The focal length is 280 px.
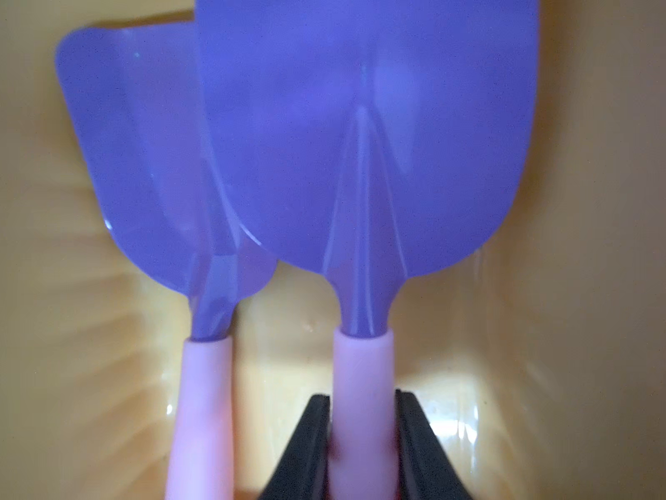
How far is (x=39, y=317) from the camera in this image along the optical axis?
9.4cm

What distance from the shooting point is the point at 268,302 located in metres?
0.12

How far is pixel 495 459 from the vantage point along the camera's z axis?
10.8 centimetres

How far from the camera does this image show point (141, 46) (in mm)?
100

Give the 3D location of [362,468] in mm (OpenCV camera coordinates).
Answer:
(8, 52, 71)

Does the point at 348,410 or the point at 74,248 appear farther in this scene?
the point at 74,248

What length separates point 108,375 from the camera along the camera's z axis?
0.11 m

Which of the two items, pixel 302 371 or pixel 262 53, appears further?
pixel 302 371

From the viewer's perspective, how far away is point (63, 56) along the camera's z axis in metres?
0.10

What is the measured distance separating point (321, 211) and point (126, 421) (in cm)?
11.2

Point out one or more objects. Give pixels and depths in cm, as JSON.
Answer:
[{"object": "purple shovel", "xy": [364, 151], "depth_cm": 7.4}]

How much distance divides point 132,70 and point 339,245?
0.09 metres

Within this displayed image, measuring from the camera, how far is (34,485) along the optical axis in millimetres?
90

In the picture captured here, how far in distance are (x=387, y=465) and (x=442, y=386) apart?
0.05m

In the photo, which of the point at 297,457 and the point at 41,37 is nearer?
the point at 297,457

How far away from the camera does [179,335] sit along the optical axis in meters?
0.13

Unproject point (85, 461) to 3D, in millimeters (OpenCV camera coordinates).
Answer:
(-85, 68, 102)

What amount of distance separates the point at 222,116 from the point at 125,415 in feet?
0.37
